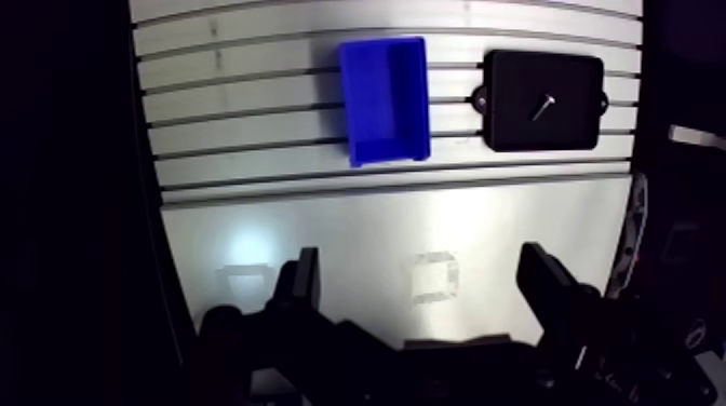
- How far is the blue bin at (386, 84) located from point (232, 118), in cm?
= 21.7
- From this vantage point, how far off is the small silver bolt at (543, 106), in cm?
= 55.5
- checking depth order, the smooth plate at (357, 248) or the blue bin at (386, 84) nearer the camera?
= blue bin
- What is the direct line distance between the smooth plate at (357, 248) and point (339, 131), in cm?
= 18.4
- Is point (406, 42) more remote from the camera than the black tray at (520, 123)?
= no
- How far off is point (306, 224) from whoever took this picture, in cm?
= 61.5
